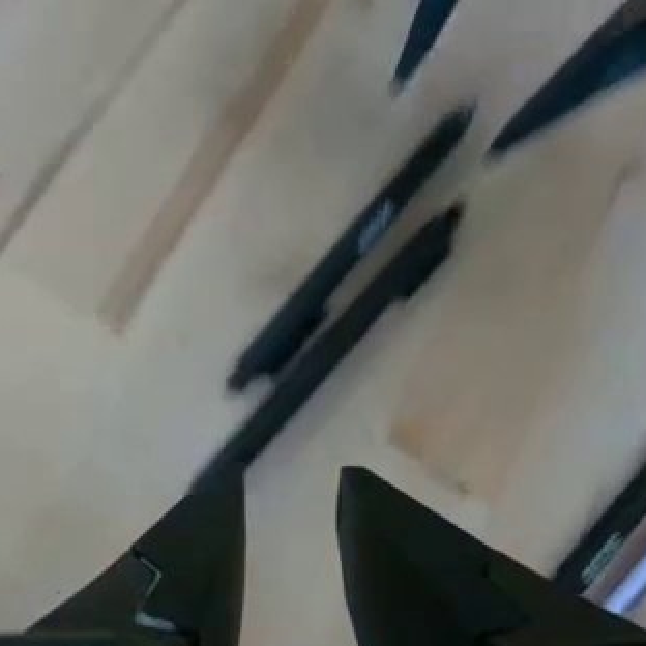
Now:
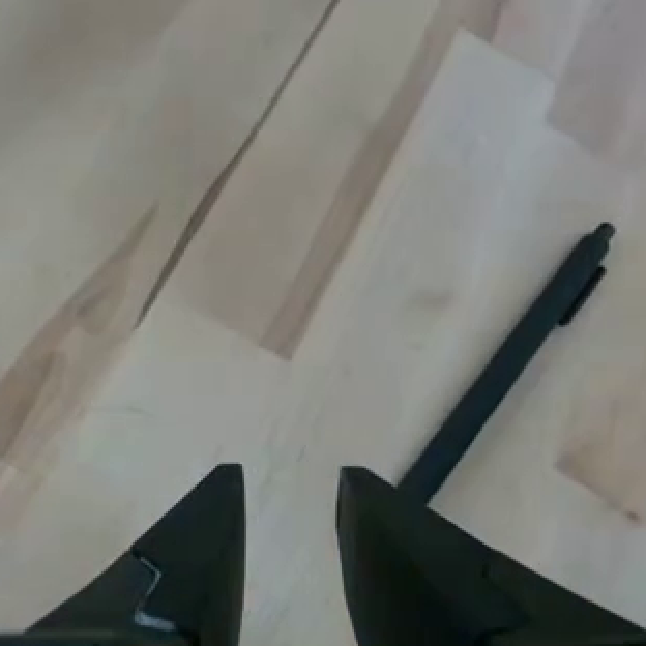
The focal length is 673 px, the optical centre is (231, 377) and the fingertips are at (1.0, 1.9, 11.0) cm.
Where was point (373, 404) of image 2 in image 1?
[203, 375]
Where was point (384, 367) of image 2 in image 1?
[216, 339]
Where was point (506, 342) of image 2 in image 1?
[339, 320]
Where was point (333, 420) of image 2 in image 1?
[160, 389]
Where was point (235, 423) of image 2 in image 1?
[62, 391]
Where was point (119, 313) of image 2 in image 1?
out of view
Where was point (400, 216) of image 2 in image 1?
[246, 191]
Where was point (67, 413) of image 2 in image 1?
out of view
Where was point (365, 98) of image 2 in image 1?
[224, 73]
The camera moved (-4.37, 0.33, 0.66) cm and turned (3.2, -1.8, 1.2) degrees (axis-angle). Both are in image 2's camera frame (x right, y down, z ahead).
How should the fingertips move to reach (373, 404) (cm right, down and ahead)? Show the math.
In image 1: (203, 375)
Lens distortion: small
Corrected for the turn = (203, 375) rotated by (-3.2, 1.8, -1.2) degrees = (224, 413)
Disparity in x = 224 - 373 = -149 px
Pixels from centre = 224 - 231 = -7 px
Depth = (focal length · move right - pixels from centre · move ahead) / disparity = (673 · (-4.37) - (-7) · 0.66) / (-149) = (-2941.01 - (-4.62)) / (-149) = -2936.39 / (-149) = 19.7 cm
Right of the camera = (x - centre x) · depth / focal length = (373 - 231) · 19.7 / 673 = 4.2 cm
Down from the camera = (y - centre y) · depth / focal length = (404 - 377) · 19.7 / 673 = 0.8 cm
Offset = (right, down, depth) - fingertips = (4.2, 0.8, 19.7) - (1.0, 1.9, 11.0) = (3.2, -1.1, 8.7) cm
Is that point where the fingertips would close? no
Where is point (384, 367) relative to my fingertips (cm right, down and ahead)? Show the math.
In image 1: (216, 339)
Lens distortion: small
Corrected for the turn = (216, 339) rotated by (-3.2, 1.8, -1.2) degrees = (237, 377)
Disparity in x = 237 - 384 = -147 px
Pixels from centre = 237 - 231 = 6 px
Depth = (focal length · move right - pixels from centre · move ahead) / disparity = (673 · (-4.37) - 6 · 0.66) / (-147) = (-2941.01 - 3.96) / (-147) = -2944.97 / (-147) = 20.0 cm
Right of the camera = (x - centre x) · depth / focal length = (384 - 231) · 20.0 / 673 = 4.5 cm
Down from the camera = (y - centre y) · depth / focal length = (367 - 377) · 20.0 / 673 = -0.3 cm
Offset = (right, down, depth) - fingertips = (4.5, -0.3, 20.0) - (1.0, 1.9, 11.0) = (3.5, -2.2, 9.0) cm
Is that point where the fingertips would close? no
